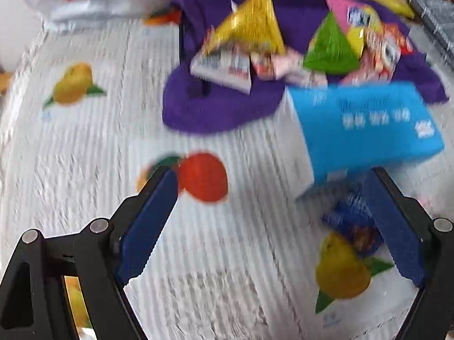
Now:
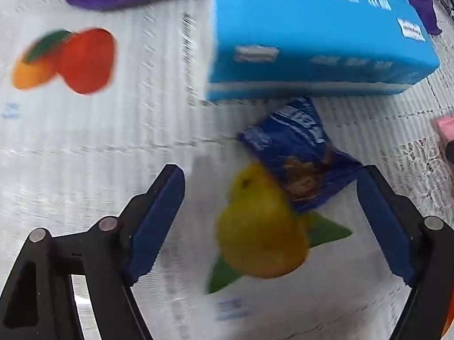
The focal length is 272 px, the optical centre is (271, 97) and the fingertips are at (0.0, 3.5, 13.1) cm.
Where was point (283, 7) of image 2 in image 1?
[346, 141]
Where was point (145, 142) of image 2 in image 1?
[263, 232]
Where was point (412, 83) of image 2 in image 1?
[428, 158]
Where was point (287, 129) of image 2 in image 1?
[351, 211]
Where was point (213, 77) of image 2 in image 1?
[307, 189]
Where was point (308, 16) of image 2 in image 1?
[361, 143]
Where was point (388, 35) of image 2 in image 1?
[410, 140]
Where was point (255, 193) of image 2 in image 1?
[335, 251]
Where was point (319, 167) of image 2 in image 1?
[372, 229]
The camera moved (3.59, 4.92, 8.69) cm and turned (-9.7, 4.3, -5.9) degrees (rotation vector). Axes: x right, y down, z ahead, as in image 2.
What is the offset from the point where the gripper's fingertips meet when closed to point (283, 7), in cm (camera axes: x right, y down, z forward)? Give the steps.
In image 1: (346, 141)
Lens distortion: too large to triangulate
Depth by eye ≈ 12.8 cm
Right of the camera ≈ 0.6 cm
Down from the camera ≈ -4.4 cm
Offset = (right, down, depth) - fingertips = (0.6, -4.4, 12.8) - (0.0, 3.5, 13.1) = (0.6, -7.9, -0.3) cm
Is that point where the fingertips would close? no
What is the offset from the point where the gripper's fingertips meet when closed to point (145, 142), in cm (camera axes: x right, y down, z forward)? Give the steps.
In image 1: (263, 232)
Lens distortion: too large to triangulate
Depth by eye ≈ 13.4 cm
Right of the camera ≈ -6.8 cm
Down from the camera ≈ 2.5 cm
Offset = (right, down, depth) - fingertips = (-6.8, 2.5, 13.4) - (0.0, 3.5, 13.1) = (-6.8, -1.0, 0.3) cm
Is that point where the fingertips would close? no
